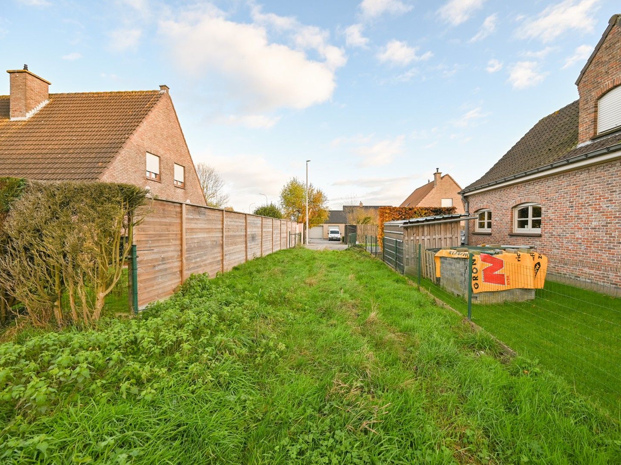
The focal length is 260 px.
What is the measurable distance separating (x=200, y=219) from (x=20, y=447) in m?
5.36

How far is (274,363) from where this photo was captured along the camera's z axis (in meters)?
3.10

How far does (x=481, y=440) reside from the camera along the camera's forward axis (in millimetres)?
2121

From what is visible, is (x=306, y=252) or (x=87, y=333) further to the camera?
(x=306, y=252)

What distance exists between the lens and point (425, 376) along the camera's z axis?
299cm

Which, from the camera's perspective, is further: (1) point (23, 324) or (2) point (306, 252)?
(2) point (306, 252)

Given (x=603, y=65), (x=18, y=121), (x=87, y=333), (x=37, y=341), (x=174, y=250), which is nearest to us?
(x=37, y=341)

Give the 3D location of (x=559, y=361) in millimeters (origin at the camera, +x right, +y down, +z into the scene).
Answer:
(3205, 1663, 3302)

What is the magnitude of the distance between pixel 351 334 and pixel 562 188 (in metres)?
8.64

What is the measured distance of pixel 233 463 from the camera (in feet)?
6.27

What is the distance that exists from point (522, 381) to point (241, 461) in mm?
2903

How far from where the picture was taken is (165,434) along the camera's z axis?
6.69 feet

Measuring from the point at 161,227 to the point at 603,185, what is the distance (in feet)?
35.1

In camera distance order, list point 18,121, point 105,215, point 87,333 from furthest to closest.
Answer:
point 18,121
point 105,215
point 87,333

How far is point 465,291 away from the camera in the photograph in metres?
6.12

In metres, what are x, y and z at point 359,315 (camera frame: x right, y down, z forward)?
(0.94, 1.57, 4.94)

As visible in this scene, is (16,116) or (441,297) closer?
(441,297)

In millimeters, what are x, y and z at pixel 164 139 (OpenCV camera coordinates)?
(-7711, -4932, 14171)

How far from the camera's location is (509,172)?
1049cm

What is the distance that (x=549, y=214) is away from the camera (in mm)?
8323

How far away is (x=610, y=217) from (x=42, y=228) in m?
11.6

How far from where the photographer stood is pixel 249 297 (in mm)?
5364

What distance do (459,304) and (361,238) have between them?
67.9 feet
